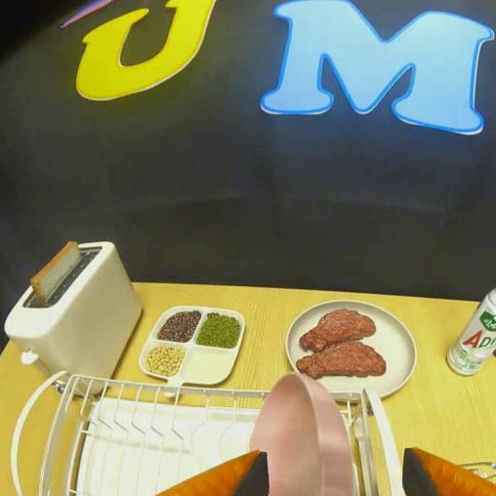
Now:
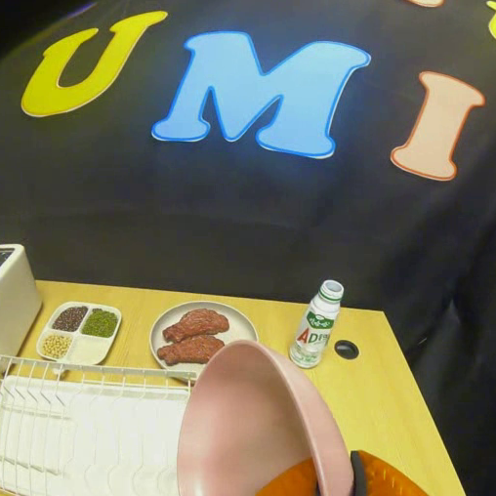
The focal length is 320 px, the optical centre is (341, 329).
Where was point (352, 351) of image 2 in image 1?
out of view
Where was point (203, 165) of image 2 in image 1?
[329, 143]
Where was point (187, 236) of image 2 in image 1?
[318, 225]
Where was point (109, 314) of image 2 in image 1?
[229, 320]
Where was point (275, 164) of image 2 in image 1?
[417, 141]
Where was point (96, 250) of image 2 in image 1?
[202, 245]
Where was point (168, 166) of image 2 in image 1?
[286, 144]
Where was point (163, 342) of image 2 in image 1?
[301, 351]
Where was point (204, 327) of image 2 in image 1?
[348, 332]
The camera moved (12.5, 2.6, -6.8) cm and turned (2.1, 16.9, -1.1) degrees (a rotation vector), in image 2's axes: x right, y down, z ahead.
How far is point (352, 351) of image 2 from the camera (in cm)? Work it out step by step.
Same point in image 1: out of view, so can't triangulate
Depth ≈ 67.5 cm
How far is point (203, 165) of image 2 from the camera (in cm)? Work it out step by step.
Same point in image 1: (329, 143)
Lens distortion: too large to triangulate
Depth ≈ 48.9 cm
